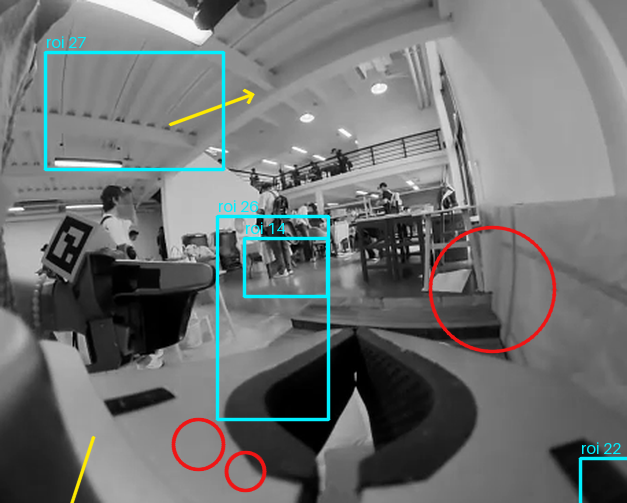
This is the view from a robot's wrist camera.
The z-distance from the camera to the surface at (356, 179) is 20.2 ft.
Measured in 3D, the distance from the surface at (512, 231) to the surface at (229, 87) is 10.3 ft.
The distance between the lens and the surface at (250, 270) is 12.9 ft.
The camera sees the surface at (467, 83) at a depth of 4.0 ft.
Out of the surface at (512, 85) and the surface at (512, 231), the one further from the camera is the surface at (512, 231).
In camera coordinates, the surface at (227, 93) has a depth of 7.0 ft.
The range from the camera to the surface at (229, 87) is 6.7 ft.
